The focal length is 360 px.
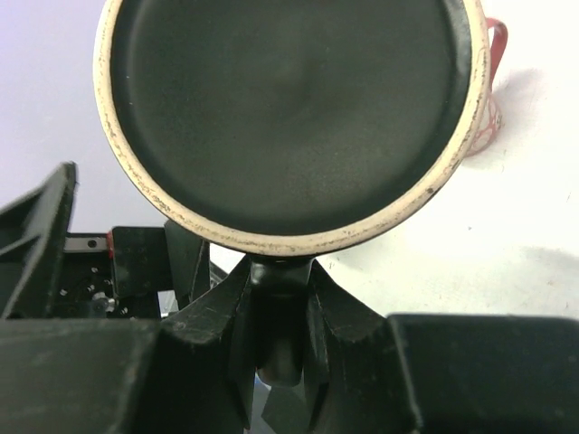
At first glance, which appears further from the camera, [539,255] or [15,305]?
[539,255]

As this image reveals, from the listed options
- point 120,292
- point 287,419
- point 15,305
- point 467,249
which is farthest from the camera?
point 287,419

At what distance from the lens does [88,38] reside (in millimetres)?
594

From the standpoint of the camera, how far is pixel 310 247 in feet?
0.281

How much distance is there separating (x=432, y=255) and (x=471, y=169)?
11.2 cm

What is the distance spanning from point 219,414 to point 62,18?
0.700m

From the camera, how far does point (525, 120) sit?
1.277ft

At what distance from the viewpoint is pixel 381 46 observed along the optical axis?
0.306 feet

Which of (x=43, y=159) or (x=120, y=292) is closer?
(x=120, y=292)

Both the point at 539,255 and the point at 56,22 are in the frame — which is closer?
the point at 539,255

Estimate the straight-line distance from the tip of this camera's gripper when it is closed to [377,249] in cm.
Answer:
35.8

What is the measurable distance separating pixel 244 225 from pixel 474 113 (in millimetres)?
62

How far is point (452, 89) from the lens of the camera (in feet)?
0.290

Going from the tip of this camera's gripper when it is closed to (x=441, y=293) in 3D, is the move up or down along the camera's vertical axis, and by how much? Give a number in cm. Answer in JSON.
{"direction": "down", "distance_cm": 7.2}

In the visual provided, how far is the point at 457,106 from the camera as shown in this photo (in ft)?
0.285

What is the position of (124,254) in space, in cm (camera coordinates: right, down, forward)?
(-11.6, 2.7, 25.1)

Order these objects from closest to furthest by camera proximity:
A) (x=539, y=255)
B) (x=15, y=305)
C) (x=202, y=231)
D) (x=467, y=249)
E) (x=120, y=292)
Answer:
(x=202, y=231) < (x=15, y=305) < (x=120, y=292) < (x=539, y=255) < (x=467, y=249)

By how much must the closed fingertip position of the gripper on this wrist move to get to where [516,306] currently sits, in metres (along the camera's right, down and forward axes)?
(0.236, 0.075, 0.211)

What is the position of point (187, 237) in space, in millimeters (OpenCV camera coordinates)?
(-69, 15, 247)

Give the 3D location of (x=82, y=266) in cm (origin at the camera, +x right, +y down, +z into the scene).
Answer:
(-14.2, 3.5, 24.5)

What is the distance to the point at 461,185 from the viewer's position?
42.3 centimetres

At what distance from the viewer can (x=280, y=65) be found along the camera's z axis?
0.096 metres

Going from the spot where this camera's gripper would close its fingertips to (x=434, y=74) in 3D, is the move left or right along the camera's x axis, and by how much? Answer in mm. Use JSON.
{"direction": "right", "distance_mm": 40}

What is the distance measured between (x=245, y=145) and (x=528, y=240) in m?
0.378

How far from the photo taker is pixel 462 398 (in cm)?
3.0

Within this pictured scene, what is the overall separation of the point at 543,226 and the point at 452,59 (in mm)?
350

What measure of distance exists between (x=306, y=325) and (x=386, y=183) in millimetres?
51
